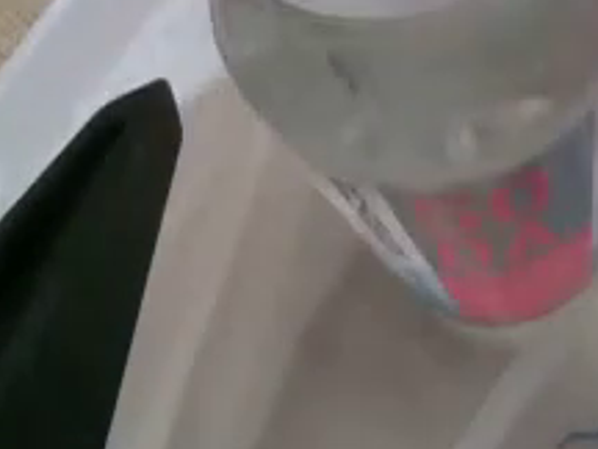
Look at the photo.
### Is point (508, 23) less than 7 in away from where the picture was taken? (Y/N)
Y.

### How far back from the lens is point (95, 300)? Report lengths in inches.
3.9 in.

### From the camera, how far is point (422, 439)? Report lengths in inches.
9.3 in.

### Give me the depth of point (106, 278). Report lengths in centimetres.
10.1 cm.

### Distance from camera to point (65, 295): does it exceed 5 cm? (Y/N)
Y.

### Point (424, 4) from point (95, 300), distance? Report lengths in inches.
1.8 in.

